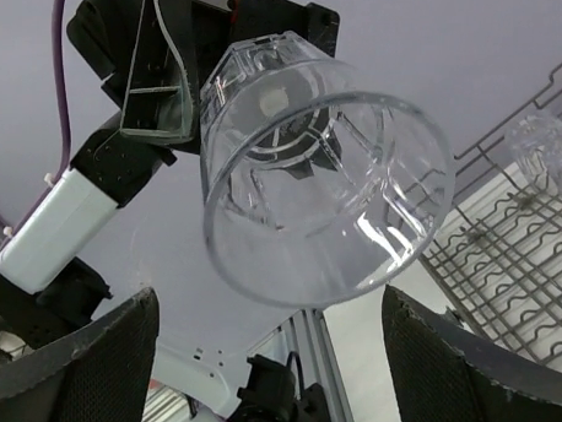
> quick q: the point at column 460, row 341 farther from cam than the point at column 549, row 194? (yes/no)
No
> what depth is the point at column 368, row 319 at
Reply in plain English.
About 74cm from the camera.
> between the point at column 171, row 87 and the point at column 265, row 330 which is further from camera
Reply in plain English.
The point at column 265, row 330, by depth.
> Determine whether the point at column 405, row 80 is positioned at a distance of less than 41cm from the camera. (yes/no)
No
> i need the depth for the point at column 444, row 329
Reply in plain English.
11cm.
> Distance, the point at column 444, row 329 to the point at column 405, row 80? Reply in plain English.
They're about 71cm apart.
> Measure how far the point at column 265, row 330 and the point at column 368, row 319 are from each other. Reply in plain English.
approx 25cm
